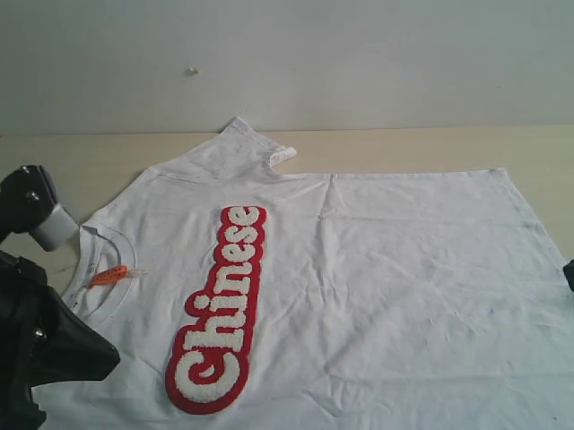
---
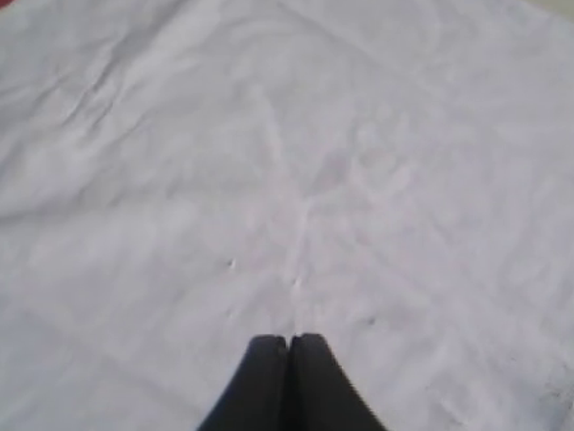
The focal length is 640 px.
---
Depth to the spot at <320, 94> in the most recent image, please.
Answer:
The spot at <320, 94> in the most recent image lies at roughly 15.1 inches from the camera.
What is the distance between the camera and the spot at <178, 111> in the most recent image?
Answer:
The spot at <178, 111> in the most recent image lies at roughly 14.2 inches from the camera.
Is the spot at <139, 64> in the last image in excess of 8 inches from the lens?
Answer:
yes
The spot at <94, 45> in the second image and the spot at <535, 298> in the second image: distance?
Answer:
Measured in 3D, the distance from the spot at <94, 45> in the second image to the spot at <535, 298> in the second image is 11.0 inches.
